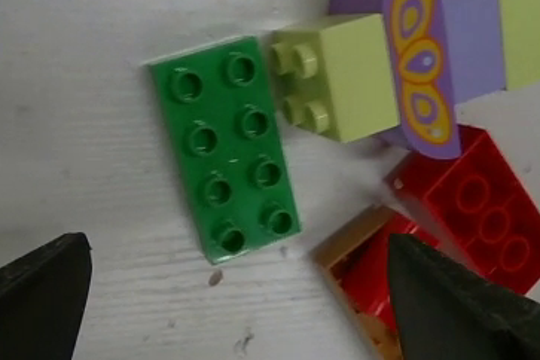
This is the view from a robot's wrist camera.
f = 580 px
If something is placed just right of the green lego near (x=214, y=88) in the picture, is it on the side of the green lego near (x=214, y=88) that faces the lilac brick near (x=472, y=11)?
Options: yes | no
yes
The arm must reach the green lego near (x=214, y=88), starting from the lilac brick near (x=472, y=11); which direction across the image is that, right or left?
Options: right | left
left
